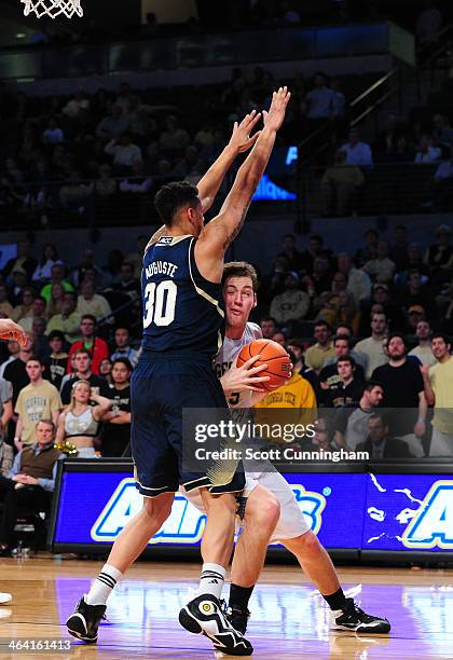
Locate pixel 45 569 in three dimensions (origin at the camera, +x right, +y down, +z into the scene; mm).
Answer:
(-1597, 2121, 10227)

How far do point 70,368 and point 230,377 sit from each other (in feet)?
28.2

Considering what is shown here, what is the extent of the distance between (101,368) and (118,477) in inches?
124

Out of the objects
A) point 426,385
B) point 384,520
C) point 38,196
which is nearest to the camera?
point 384,520

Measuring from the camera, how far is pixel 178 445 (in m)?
5.74

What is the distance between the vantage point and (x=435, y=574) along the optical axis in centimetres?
999

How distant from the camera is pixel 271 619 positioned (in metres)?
7.00

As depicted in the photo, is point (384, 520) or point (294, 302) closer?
point (384, 520)

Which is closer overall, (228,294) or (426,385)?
(228,294)

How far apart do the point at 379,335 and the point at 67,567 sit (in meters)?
4.84

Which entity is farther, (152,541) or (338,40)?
(338,40)

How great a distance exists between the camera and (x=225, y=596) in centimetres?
784

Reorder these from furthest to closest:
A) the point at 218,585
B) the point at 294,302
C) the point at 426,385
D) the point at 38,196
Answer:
the point at 38,196, the point at 294,302, the point at 426,385, the point at 218,585

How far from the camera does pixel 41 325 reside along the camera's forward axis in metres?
16.0

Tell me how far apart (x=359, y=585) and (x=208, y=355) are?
11.7 ft

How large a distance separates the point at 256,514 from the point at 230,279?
4.23 ft

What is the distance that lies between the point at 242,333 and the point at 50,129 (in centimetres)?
1721

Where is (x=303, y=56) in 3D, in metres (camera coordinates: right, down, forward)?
(1.52, -5.38, 22.75)

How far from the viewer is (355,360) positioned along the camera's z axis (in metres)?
13.1

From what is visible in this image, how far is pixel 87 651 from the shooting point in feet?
18.5

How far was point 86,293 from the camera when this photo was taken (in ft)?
54.8

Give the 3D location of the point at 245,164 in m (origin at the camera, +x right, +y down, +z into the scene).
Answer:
(0.10, -0.88, 6.15)

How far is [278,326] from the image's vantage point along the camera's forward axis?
15383 millimetres
